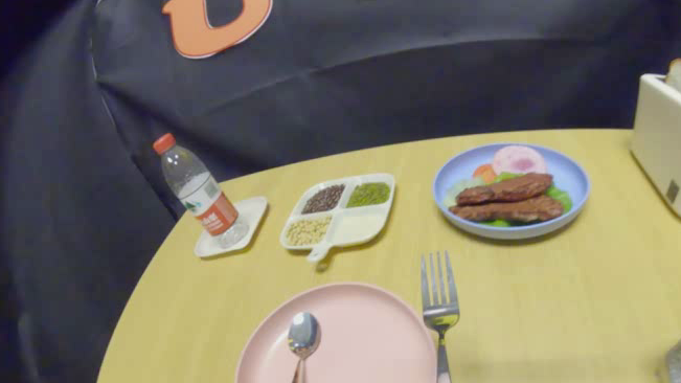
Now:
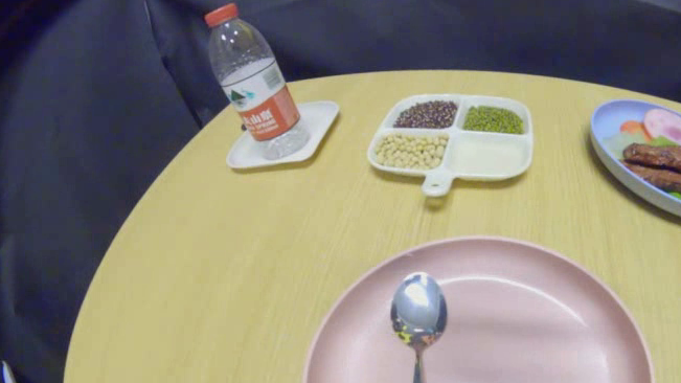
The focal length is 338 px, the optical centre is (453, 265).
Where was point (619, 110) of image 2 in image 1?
[470, 159]
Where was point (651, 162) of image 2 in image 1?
[474, 201]
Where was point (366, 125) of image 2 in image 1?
[285, 213]
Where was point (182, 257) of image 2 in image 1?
[174, 321]
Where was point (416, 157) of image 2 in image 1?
[311, 235]
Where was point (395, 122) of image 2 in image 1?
[302, 209]
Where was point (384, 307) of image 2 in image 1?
[278, 340]
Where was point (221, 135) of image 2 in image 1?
[191, 228]
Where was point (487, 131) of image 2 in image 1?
[362, 205]
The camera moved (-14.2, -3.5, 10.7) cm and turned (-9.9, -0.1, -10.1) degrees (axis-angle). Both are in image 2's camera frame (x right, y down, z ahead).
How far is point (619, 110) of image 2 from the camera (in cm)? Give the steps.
In image 1: (470, 159)
Lens distortion: too large to triangulate
Depth by eye ~ 34.8 cm
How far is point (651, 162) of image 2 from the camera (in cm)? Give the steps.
In image 1: (474, 201)
Lens distortion: too large to triangulate
Depth by eye ~ 27.3 cm
